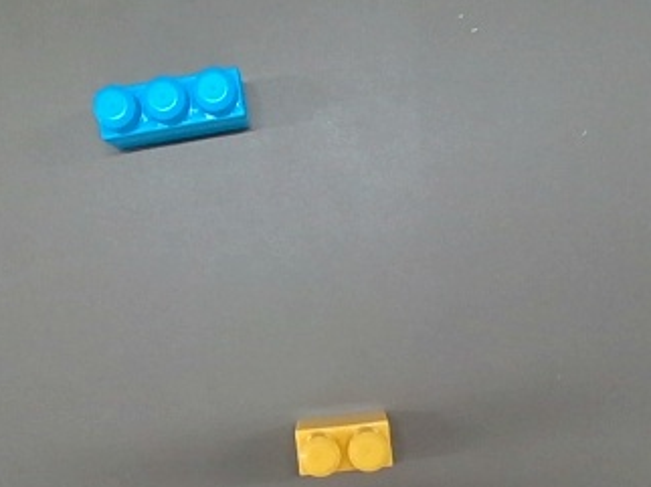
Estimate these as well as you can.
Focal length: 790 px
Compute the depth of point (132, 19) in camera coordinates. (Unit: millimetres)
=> Its depth is about 551 mm.
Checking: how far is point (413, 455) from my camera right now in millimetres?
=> Depth: 543 mm.
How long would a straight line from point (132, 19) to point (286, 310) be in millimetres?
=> Estimated: 224 mm.
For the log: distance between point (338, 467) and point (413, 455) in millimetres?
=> Best guess: 71 mm.
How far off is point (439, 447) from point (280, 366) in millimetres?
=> Around 126 mm, point to point.
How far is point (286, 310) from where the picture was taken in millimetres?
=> That's 545 mm.
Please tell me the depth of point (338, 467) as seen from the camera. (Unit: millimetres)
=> The camera is 497 mm from point (338, 467).
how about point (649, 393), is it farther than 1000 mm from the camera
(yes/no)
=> no
